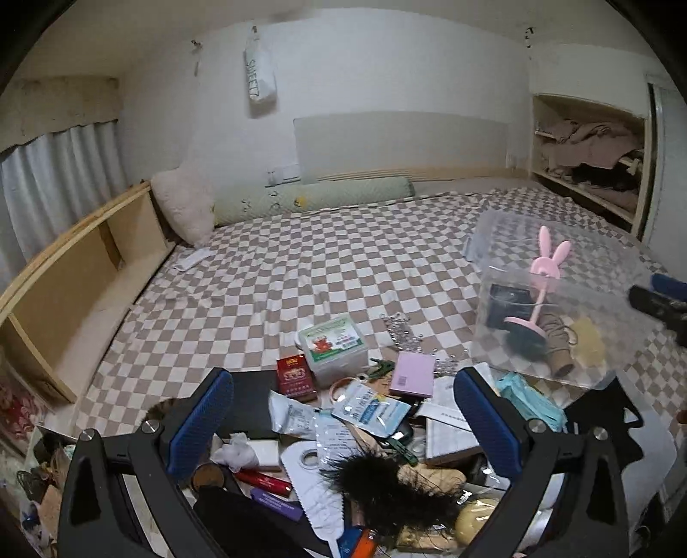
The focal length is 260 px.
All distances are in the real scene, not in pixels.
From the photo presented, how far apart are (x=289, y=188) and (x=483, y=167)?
3.421 feet

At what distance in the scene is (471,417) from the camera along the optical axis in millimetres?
87

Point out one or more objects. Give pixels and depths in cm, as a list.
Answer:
- black feathery tuft (387, 485): 22.5 cm
- pink card (413, 374): 39.0 cm
- red packet (294, 378): 41.7 cm
- checked bedspread (279, 266): 73.5 cm
- white lidded box (337, 347): 40.7 cm

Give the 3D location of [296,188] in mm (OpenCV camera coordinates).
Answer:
(-192, -457, 1065)

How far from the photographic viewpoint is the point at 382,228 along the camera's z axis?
0.880 metres

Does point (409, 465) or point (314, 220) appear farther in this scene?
point (314, 220)

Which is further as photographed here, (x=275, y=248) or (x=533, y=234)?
(x=275, y=248)

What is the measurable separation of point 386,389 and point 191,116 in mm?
1270

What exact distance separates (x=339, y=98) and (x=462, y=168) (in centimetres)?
71.7

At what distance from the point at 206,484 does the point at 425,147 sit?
4.633 feet

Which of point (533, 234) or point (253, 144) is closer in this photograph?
point (533, 234)

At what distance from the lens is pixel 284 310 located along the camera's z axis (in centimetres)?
58.6

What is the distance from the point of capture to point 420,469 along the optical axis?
26.5cm

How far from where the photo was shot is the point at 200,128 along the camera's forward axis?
2.878 ft

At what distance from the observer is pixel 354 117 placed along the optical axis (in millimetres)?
978

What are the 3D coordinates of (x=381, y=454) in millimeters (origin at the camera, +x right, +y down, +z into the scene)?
(52, 208, 294)

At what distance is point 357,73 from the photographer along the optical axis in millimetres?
848

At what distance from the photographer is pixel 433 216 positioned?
91.8cm
